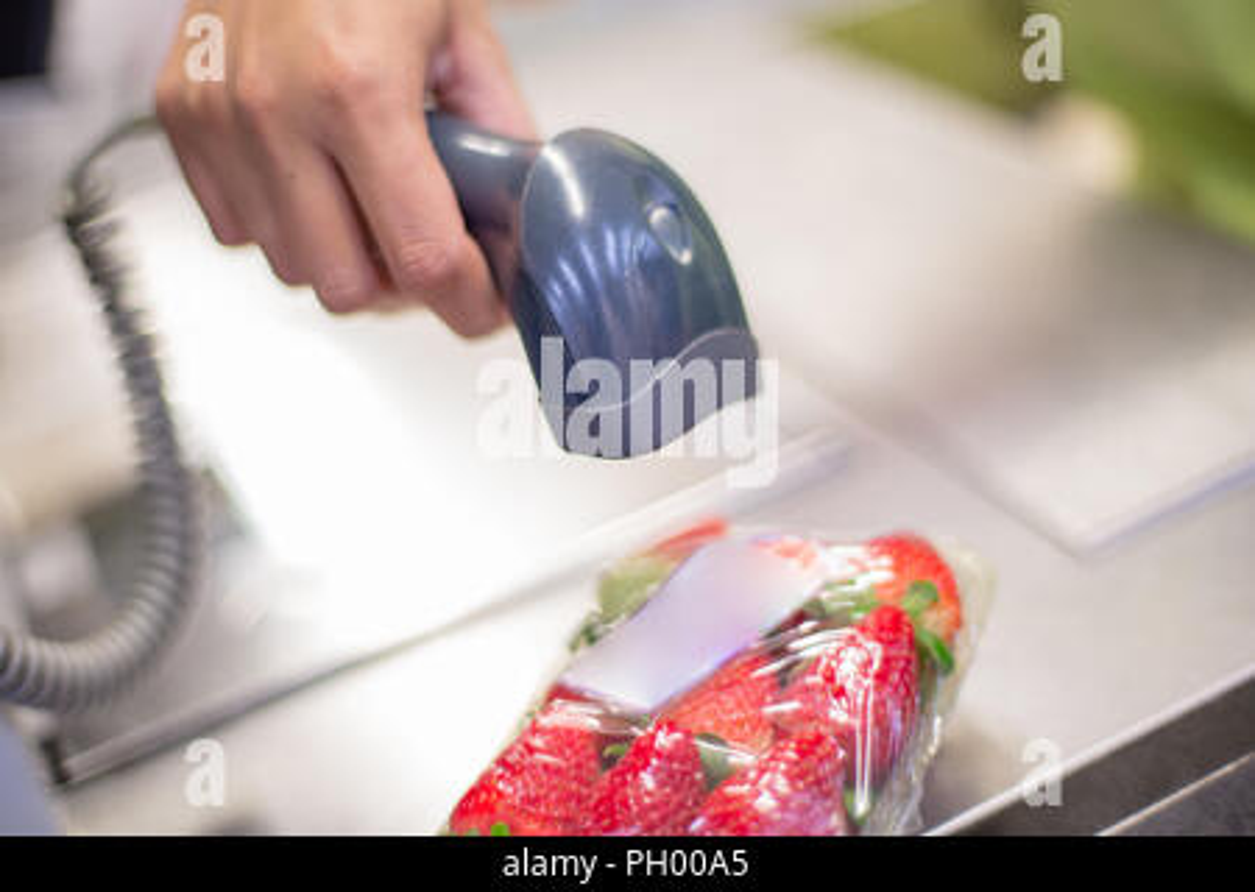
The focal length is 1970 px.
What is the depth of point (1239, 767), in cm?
53.7
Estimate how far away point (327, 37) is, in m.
0.507
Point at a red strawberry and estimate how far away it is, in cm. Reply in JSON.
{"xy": [860, 692], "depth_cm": 48.3}
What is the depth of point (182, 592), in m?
0.629
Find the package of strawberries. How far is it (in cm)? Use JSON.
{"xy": [743, 692], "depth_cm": 49.5}
